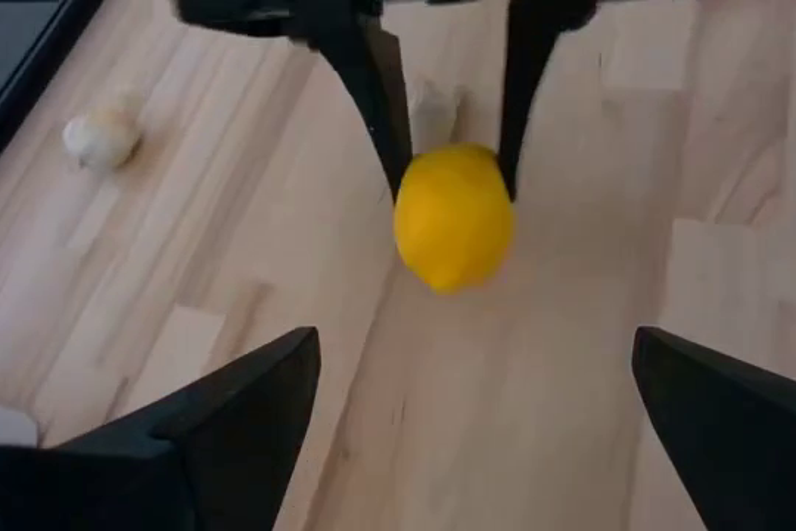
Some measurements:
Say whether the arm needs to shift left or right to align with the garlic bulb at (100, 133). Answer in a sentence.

I'm going with left.

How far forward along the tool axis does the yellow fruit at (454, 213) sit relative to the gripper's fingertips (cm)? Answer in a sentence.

That'd be 7.3 centimetres.

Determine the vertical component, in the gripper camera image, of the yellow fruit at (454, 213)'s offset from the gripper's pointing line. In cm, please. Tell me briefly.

1.5 centimetres up in the tool frame.

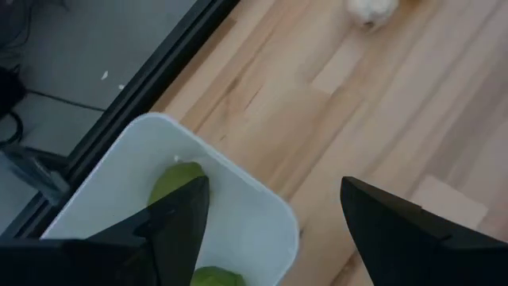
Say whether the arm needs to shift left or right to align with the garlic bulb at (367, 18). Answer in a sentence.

I'm going with right.

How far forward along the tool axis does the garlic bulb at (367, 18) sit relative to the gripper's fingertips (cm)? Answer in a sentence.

That'd be 14.5 centimetres.

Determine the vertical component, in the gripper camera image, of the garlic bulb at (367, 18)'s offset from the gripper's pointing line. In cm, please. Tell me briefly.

8.3 centimetres up in the tool frame.

